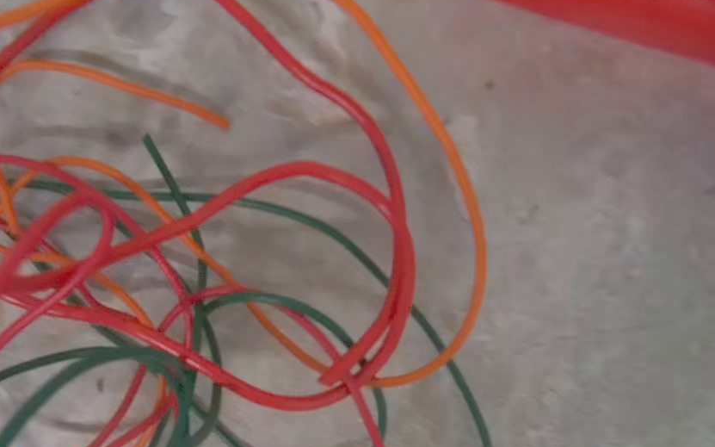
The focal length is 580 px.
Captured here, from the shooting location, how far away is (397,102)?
145 mm

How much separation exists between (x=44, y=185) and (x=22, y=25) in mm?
36

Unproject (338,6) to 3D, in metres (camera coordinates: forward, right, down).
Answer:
(0.146, -0.006, -0.044)

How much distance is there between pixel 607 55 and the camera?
0.15 meters

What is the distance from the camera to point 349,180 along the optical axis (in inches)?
5.38

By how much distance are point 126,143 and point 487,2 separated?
88 millimetres

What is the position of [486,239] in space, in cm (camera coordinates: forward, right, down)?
(14.4, 2.9, 0.5)

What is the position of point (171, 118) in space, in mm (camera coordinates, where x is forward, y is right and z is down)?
(141, -45, -23)

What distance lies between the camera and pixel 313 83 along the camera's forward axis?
0.462ft

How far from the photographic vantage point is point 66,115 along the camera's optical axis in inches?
5.49

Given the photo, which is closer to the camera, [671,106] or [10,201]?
[10,201]

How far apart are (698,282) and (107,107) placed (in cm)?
14.3

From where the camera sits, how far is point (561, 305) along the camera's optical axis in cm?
14.4

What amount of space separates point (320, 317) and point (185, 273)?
0.113ft

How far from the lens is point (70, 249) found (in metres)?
0.14

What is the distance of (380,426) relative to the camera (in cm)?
13.7

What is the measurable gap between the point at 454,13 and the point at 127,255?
9.0 cm

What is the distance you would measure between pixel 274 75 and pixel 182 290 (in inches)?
2.04

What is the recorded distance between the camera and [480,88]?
0.483 ft
